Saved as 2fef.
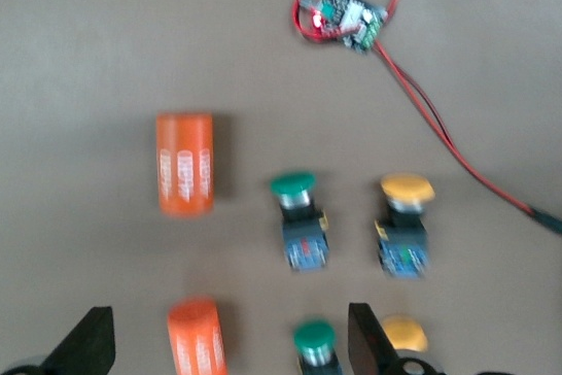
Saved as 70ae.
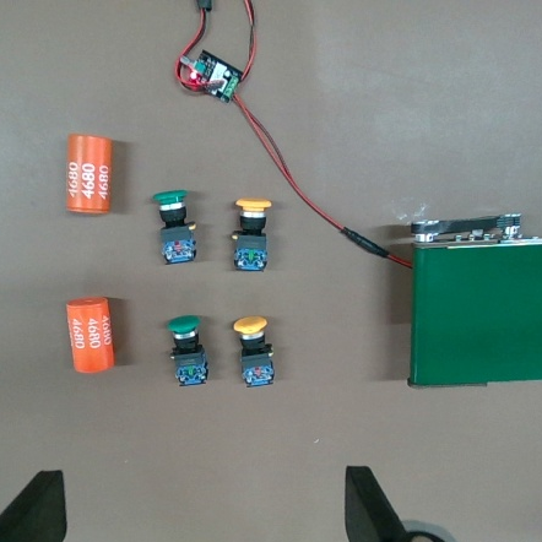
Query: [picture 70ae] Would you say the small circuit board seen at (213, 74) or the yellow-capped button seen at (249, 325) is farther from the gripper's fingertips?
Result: the small circuit board
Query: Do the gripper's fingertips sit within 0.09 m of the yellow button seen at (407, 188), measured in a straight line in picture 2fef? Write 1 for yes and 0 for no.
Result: 0
